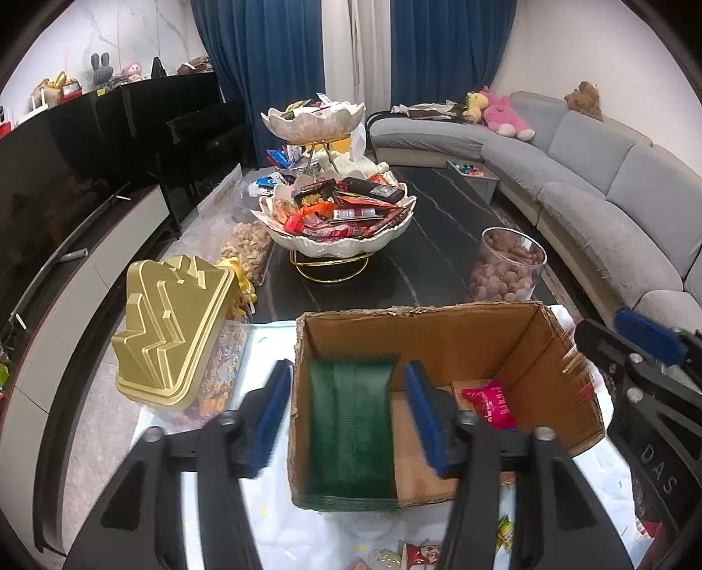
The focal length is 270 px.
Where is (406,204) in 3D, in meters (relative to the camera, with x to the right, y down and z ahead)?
(0.100, -0.161, 0.436)

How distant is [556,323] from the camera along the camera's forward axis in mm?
196

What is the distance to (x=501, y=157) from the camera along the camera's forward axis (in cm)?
124.8

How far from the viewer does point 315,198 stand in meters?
0.499

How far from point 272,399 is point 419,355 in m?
0.198

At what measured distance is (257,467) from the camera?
0.207ft

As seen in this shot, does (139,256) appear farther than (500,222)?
Yes

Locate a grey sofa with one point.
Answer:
(614,197)

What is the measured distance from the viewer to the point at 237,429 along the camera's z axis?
70 millimetres

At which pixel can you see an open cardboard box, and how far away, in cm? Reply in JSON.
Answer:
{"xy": [420, 333], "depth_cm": 23.3}

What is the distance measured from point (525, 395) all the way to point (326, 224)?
36.5 cm

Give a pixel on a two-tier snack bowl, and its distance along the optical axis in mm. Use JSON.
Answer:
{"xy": [335, 219], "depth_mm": 407}

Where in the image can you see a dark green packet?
(348, 430)

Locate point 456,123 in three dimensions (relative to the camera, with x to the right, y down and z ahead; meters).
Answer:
(0.813, -1.301, 1.585)

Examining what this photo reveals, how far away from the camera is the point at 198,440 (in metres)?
0.062

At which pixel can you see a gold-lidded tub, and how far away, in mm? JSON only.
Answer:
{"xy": [175, 333], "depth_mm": 241}

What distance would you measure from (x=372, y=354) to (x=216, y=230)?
0.334 metres

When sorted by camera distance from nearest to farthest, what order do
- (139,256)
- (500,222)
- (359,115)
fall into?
(359,115) → (500,222) → (139,256)

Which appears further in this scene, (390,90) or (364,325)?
(390,90)

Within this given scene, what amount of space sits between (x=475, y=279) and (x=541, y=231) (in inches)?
42.39

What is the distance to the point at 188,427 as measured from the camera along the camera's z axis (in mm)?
277

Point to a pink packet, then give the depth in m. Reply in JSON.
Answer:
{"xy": [489, 403], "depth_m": 0.253}

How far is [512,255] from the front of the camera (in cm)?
33.1
